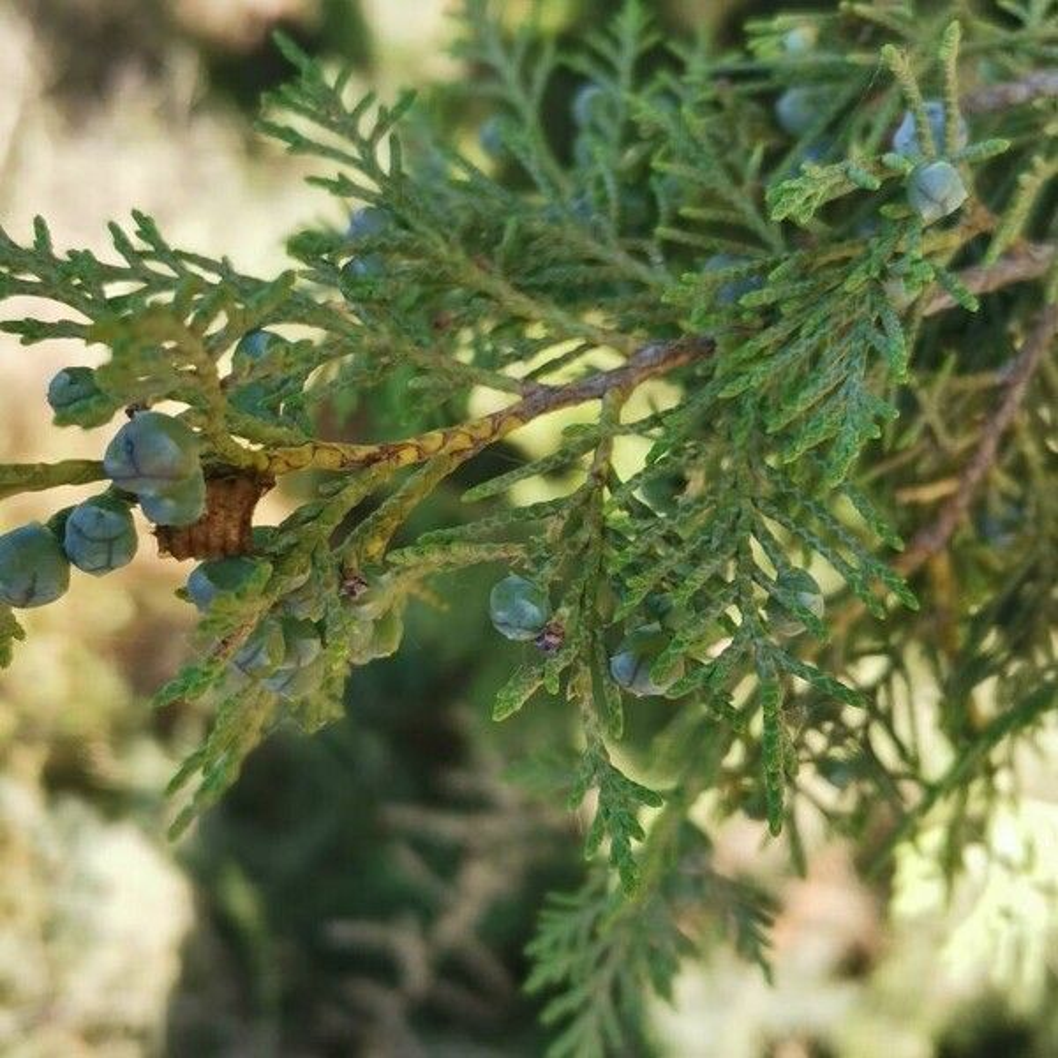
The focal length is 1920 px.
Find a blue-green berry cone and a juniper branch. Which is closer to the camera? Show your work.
Blue-green berry cone: pixel (152, 454), depth: about 15.9 cm
Juniper branch: pixel (491, 424), depth: about 19.0 cm
Compare the depths: 15.9 < 19.0
Closer: blue-green berry cone
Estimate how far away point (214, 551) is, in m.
0.17
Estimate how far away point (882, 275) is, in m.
0.20
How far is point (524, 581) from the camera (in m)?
0.18
